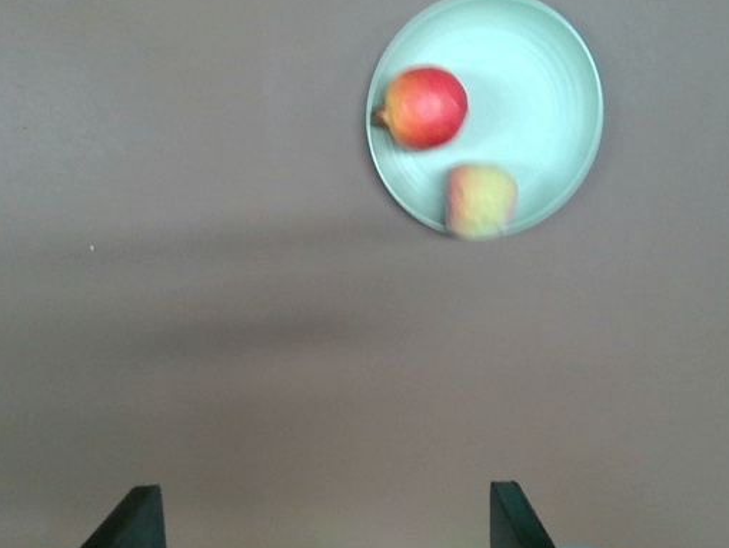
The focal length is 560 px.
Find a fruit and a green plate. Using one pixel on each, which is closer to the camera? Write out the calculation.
Fruit: pixel (425, 108), depth ≈ 47.9 cm
Green plate: pixel (521, 59), depth ≈ 53.5 cm
Compare the depths: 47.9 < 53.5
Closer: fruit
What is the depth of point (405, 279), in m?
0.602
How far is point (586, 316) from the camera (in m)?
0.599
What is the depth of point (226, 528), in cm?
70.0
